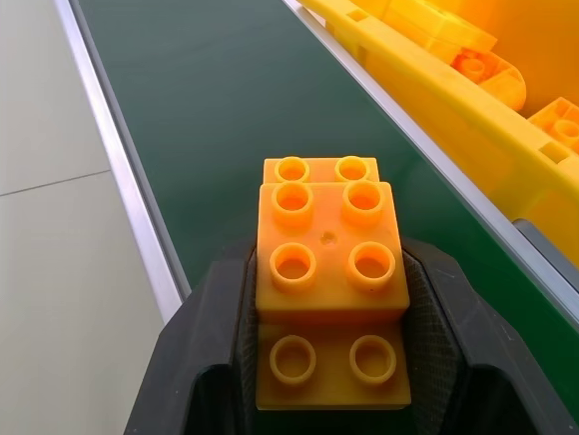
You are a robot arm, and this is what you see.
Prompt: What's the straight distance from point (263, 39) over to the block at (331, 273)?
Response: Approx. 120 millimetres

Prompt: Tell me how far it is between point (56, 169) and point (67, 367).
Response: Approx. 112 millimetres

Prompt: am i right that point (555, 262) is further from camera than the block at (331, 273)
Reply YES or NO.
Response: YES

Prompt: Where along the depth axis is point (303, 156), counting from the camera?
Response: Approx. 126 millimetres

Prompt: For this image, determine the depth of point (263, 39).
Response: Approx. 162 millimetres

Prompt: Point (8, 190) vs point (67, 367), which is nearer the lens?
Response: Point (67, 367)

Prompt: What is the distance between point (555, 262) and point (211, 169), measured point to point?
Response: Approx. 101 millimetres

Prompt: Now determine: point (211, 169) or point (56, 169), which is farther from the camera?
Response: Point (56, 169)

